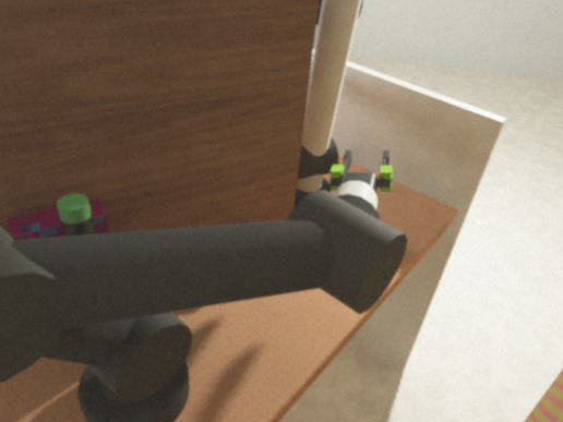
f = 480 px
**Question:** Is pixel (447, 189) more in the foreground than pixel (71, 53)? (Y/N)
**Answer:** N.

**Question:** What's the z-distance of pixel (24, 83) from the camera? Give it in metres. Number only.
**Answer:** 0.505

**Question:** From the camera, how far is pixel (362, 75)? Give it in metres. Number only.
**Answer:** 1.028

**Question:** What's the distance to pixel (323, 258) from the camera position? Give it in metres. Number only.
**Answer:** 0.458

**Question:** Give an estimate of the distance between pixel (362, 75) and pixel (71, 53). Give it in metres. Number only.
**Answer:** 0.657

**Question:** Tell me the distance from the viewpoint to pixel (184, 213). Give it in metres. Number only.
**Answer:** 0.708

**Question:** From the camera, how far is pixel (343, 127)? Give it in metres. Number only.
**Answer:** 1.117

